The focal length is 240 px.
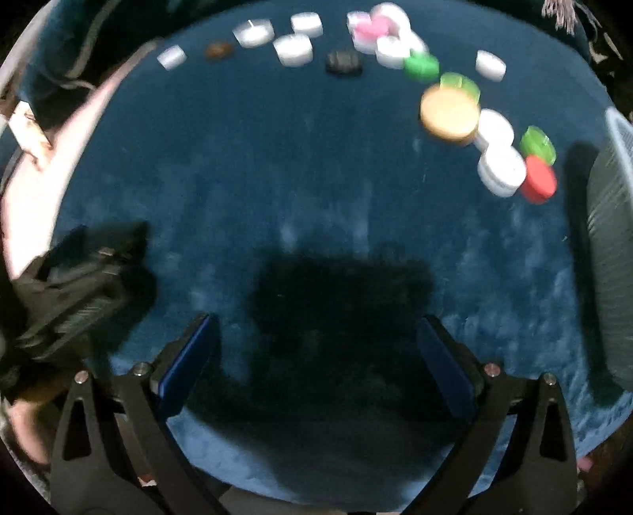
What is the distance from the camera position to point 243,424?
0.101 m

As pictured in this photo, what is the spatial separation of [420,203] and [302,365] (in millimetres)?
99

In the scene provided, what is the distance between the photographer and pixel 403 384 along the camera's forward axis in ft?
0.316

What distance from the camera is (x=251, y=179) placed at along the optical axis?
13.2cm

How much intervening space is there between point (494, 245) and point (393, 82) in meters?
0.132

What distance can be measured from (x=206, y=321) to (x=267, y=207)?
6.6cm

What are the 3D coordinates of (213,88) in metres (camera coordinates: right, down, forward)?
(-0.085, -0.141, 0.161)

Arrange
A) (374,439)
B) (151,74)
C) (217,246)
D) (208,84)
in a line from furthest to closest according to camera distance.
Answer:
(151,74), (208,84), (217,246), (374,439)

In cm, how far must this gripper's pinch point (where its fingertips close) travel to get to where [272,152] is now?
9.9

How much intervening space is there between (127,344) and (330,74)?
0.796 feet

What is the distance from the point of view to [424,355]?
92mm

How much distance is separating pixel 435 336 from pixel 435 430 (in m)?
0.057

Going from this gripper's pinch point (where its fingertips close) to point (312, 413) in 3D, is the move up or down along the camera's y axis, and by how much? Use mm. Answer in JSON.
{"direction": "down", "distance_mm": 41}

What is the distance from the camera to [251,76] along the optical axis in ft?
0.520

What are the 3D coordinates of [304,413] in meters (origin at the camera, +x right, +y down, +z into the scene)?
(-0.004, 0.078, 0.099)

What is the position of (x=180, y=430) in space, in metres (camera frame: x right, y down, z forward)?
(-0.081, 0.110, 0.103)

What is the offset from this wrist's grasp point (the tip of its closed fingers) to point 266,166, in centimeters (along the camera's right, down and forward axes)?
(-2.7, -8.6, 0.4)

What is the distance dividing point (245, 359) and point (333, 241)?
0.073 meters

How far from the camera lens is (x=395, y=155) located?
0.124 meters

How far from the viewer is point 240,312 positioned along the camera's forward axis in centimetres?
11.6

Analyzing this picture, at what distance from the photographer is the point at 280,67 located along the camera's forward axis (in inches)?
6.19

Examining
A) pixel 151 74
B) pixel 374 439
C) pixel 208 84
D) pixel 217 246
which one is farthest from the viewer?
pixel 151 74

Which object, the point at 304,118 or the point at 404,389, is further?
the point at 304,118

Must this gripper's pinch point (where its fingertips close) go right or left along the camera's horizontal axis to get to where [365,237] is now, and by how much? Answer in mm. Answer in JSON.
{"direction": "right", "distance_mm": 25}

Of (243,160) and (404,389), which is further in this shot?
(243,160)

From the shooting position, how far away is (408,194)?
0.117 m

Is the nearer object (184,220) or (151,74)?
(184,220)
